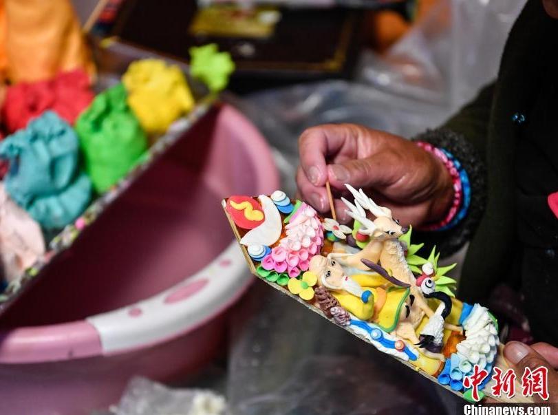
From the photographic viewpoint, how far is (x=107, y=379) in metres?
0.75

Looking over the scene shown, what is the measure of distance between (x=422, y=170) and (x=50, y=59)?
1.81 feet

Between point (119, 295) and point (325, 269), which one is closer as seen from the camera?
point (325, 269)

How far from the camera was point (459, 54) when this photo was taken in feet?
3.28

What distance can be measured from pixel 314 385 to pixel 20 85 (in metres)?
0.53

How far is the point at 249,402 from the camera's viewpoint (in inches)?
29.5

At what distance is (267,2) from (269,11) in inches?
0.9

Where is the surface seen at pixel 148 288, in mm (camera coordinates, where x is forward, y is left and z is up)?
(945, 187, -115)

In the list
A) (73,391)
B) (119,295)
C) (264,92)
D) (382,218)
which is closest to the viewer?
(382,218)

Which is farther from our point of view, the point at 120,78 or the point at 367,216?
the point at 120,78

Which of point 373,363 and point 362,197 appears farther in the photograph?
point 373,363

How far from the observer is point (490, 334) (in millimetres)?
502

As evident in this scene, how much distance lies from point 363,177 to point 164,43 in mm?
610

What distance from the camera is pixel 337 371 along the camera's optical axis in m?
0.75

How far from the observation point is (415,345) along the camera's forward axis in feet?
1.60

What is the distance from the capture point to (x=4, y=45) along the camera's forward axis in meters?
0.91

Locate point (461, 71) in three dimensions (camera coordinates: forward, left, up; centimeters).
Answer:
(100, -28, 20)

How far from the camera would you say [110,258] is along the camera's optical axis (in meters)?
0.96

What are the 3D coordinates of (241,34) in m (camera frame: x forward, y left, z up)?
(1.16, 0.07, 0.30)

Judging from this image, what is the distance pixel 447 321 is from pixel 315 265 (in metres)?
0.11

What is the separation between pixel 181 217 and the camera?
105 cm

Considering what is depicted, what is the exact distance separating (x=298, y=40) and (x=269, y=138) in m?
0.19

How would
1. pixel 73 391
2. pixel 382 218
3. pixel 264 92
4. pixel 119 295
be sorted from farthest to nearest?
1. pixel 264 92
2. pixel 119 295
3. pixel 73 391
4. pixel 382 218
